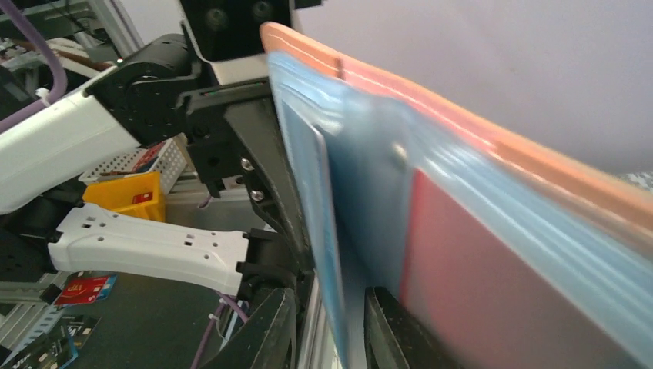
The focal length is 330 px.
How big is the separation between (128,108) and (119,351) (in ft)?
1.46

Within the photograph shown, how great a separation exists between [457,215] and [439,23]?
49.1 cm

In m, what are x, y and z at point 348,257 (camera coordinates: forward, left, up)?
(0.106, -0.007, -0.022)

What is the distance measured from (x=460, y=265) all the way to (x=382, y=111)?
0.123ft

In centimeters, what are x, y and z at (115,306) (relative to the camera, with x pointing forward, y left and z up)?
(57.0, 36.9, -20.7)

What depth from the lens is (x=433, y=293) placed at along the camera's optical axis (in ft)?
0.27

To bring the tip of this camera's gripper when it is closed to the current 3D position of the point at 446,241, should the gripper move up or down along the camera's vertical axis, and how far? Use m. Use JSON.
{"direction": "up", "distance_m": 0.022}

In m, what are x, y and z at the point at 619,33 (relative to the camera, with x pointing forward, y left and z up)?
(0.449, -0.399, 0.211)

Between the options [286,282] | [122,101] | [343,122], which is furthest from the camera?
[286,282]

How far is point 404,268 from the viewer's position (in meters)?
0.09

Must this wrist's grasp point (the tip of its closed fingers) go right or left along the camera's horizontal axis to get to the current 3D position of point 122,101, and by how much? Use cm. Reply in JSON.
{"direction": "left", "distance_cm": 14.9}

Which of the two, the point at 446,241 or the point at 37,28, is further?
the point at 37,28

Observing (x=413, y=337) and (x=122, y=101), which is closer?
(x=413, y=337)

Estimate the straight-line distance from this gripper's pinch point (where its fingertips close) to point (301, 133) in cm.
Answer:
5.2

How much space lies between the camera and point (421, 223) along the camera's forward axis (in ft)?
0.25

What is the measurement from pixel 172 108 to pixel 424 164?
8.46 inches

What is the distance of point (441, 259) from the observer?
0.07 metres

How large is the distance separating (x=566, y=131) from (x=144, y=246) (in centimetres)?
65.4

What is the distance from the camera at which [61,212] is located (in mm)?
351

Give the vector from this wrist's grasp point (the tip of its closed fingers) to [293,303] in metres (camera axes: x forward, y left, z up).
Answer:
(-0.006, 0.011, 0.003)

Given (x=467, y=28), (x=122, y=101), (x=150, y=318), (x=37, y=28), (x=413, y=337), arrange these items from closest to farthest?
1. (x=413, y=337)
2. (x=122, y=101)
3. (x=467, y=28)
4. (x=150, y=318)
5. (x=37, y=28)

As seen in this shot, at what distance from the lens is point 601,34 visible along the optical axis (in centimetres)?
45.3

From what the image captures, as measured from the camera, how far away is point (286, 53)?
0.337 ft

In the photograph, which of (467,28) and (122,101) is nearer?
(122,101)

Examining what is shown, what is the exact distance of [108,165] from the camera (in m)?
0.83

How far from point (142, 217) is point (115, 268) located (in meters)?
0.32

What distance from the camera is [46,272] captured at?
0.35 metres
